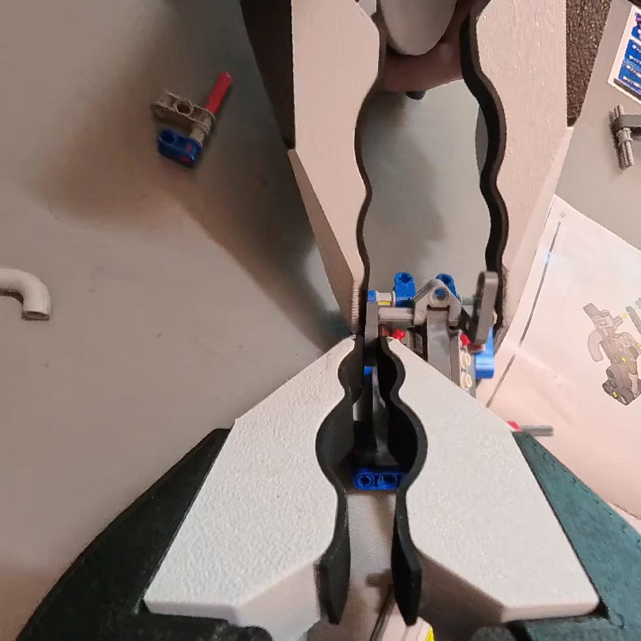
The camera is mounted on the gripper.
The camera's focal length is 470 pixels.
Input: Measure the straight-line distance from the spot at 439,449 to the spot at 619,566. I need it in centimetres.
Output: 3.4
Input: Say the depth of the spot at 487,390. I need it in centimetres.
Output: 18.5
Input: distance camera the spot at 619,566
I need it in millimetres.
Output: 60
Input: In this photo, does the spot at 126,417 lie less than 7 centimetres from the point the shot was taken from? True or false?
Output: false
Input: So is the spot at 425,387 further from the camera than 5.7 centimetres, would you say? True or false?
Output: true
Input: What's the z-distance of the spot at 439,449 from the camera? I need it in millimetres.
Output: 85
